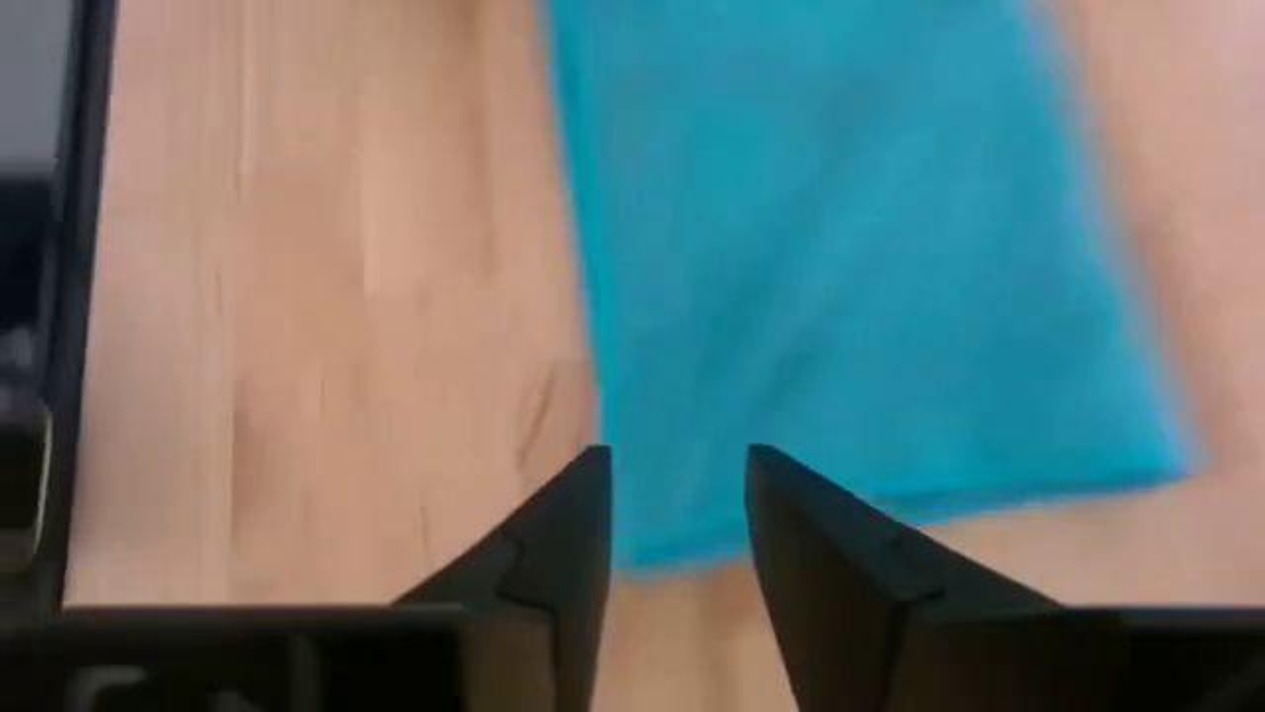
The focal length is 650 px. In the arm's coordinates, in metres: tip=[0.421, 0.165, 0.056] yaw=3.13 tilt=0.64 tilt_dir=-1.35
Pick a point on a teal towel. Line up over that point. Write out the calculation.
Teal towel: pixel (862, 309)
Where the gripper would land: (710, 491)
Gap right in the picture ≈ 0.043 m
Gap up in the picture ≈ 0.050 m
Picture right, in the arm's axes = (cos(yaw), sin(yaw)) = (cos(3.13), sin(3.13)) = (-1.000, 0.012)
Picture up, in the arm's axes = (-sin(yaw), cos(yaw)) = (-0.012, -1.000)
Move = gap right × picture right + gap up × picture up = 0.043 × (-1.000, 0.012) + 0.050 × (-0.012, -1.000) = (-0.044, -0.049) m
Target = tip + move = (0.421, 0.165) + (-0.044, -0.049) = (0.377, 0.116) m
Distance to move = √((-0.044)² + (-0.049)²) = 0.066 m
Lined up to begin with (within 0.02 m)? 0.066 ≥ 0.02, so no
